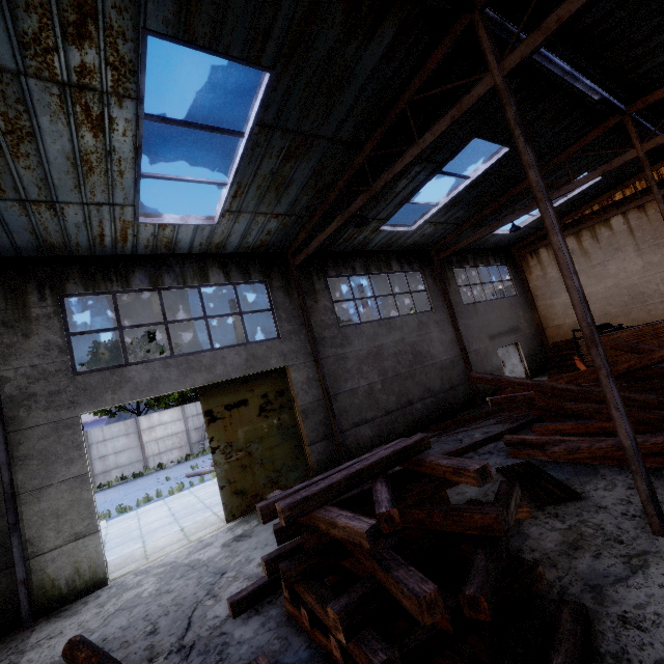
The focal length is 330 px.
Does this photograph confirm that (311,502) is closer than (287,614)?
Yes

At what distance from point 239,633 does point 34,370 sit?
7.08m

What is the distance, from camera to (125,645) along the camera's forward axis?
5.27 meters

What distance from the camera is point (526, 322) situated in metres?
19.9

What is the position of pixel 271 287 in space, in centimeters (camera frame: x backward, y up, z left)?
(-1137, 151, 208)

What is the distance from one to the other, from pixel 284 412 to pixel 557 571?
7847 millimetres

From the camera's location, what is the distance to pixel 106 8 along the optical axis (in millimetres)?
4242

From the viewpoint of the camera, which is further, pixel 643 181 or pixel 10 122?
pixel 643 181

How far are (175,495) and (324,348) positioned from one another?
939 centimetres

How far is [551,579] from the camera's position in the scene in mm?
4348

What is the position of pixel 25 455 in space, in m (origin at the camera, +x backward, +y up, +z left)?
(-7.23, -2.70, 6.68)

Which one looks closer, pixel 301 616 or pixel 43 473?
pixel 301 616

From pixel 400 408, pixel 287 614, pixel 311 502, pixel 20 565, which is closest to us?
pixel 311 502

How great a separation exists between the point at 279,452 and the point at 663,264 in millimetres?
19439

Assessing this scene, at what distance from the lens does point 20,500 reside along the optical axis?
7031mm

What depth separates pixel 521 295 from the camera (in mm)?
20344

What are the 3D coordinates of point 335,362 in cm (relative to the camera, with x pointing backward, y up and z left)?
(-1204, -111, -13)

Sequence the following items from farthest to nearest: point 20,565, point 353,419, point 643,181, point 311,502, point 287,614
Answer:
point 643,181 → point 353,419 → point 20,565 → point 287,614 → point 311,502

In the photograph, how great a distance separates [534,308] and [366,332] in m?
13.4

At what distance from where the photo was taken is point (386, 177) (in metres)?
7.71

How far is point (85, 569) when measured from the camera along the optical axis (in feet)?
24.0

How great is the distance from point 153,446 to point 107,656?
2060 cm

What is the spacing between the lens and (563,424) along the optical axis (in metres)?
8.21
